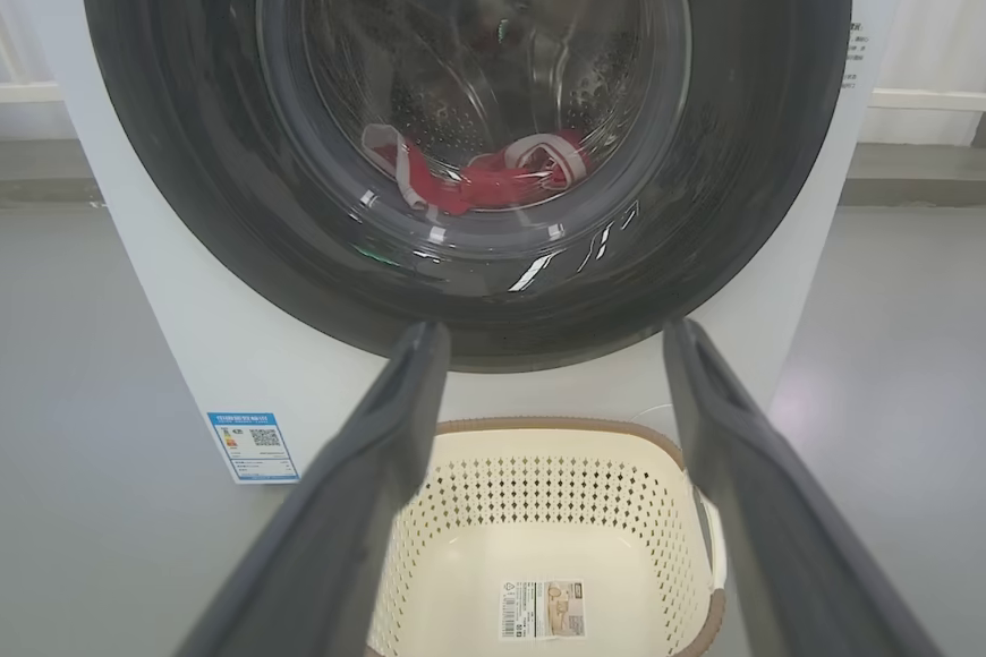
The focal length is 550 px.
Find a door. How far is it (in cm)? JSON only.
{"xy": [170, 135], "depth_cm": 37.2}
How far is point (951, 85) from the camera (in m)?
1.410
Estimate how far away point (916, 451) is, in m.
0.727
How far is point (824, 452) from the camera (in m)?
0.723
